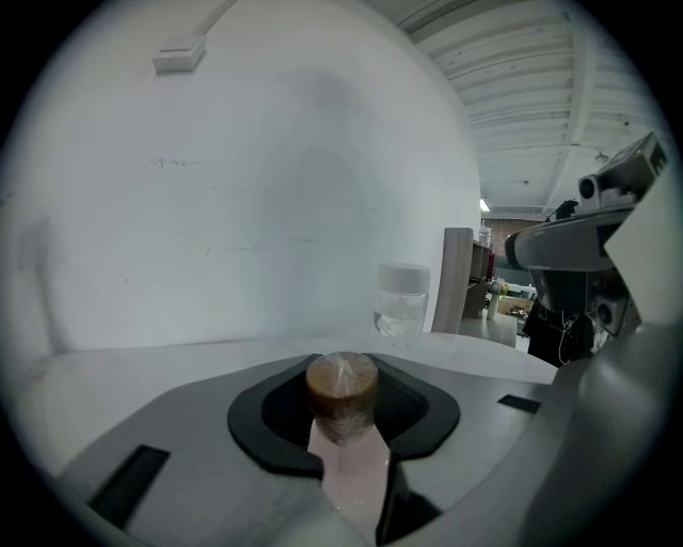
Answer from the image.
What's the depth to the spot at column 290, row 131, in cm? 25.7cm.
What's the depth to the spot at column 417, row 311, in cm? 18.1cm.
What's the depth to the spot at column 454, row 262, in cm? 67.3cm.
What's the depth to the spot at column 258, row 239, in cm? 27.1cm.
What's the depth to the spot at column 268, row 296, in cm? 29.7cm.
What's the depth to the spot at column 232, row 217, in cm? 23.7cm.
